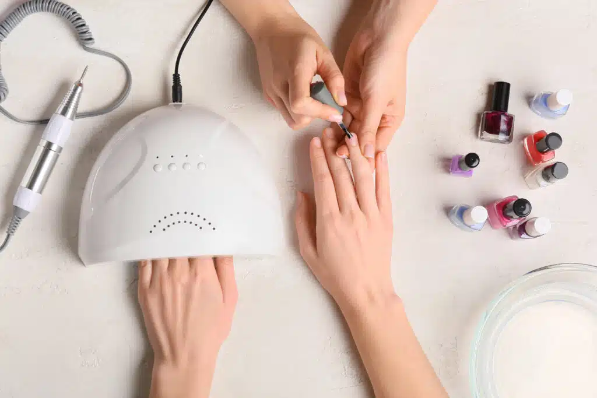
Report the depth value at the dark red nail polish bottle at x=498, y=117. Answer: Around 76.8 cm.
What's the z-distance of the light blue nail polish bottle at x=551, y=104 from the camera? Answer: About 76.4 cm.
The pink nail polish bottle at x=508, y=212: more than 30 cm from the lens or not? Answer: Yes
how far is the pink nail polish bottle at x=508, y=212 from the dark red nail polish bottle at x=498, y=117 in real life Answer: They're about 10.3 cm apart.
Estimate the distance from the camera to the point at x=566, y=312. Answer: It's roughly 76.0 cm from the lens.
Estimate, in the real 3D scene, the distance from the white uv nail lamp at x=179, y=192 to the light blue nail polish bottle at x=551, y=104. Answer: Somewhere around 40.3 cm.
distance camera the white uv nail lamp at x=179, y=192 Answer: It's roughly 65.3 cm from the lens.
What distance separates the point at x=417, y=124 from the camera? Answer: Somewhere near 77.6 cm.
